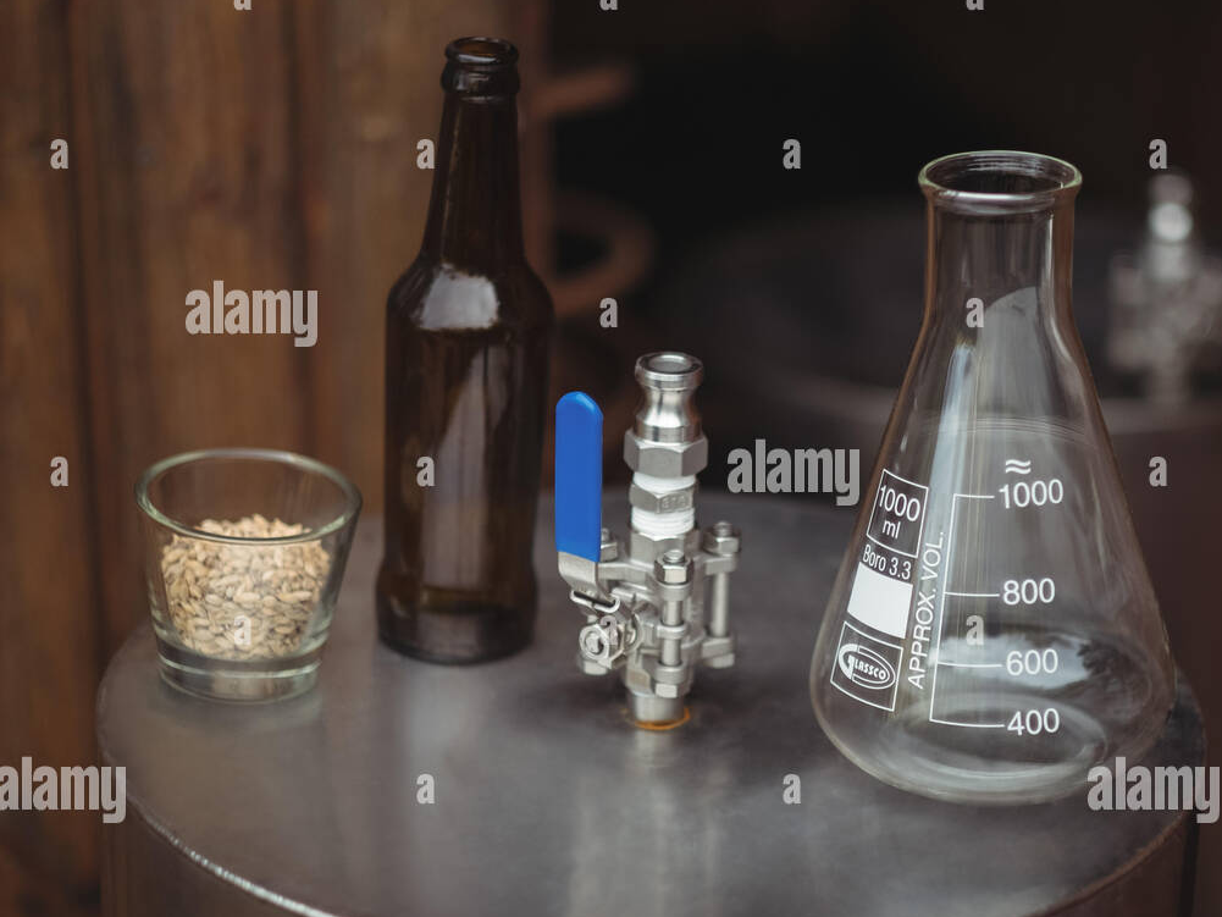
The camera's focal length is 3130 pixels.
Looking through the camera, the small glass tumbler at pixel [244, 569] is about 111.8 cm away.
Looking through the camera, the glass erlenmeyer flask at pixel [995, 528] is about 107.9 cm away.
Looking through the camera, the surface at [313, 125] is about 151.3 cm away.
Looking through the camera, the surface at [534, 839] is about 105.8 cm away.
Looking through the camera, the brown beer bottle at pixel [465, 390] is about 113.9 cm away.
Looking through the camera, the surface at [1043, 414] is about 108.2 cm away.
